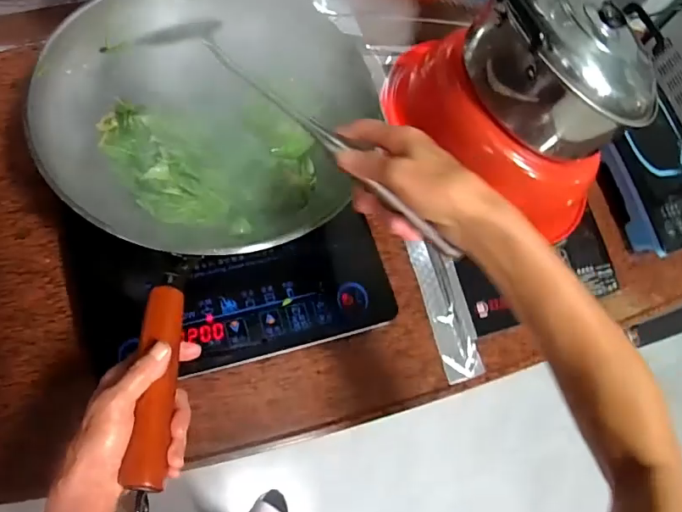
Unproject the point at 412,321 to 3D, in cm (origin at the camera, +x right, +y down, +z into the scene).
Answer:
(8.6, 7.7, 61.6)

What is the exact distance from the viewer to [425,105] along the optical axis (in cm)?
69.9

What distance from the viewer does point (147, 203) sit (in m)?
0.487

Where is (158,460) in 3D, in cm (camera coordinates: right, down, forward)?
(-11.7, 13.4, 30.8)

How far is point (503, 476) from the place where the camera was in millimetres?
1476

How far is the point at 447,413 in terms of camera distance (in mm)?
1508

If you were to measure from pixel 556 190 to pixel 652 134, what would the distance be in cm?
38.7

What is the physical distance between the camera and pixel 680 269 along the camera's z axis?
3.006 feet

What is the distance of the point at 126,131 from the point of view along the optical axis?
0.508 metres

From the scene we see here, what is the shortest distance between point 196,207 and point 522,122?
18.14 inches

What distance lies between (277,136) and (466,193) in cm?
28.9

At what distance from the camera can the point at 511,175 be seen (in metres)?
0.690

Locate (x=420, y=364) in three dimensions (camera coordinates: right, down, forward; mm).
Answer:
(96, 125, 599)

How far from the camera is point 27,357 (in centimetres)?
45.0

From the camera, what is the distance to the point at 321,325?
1.751ft
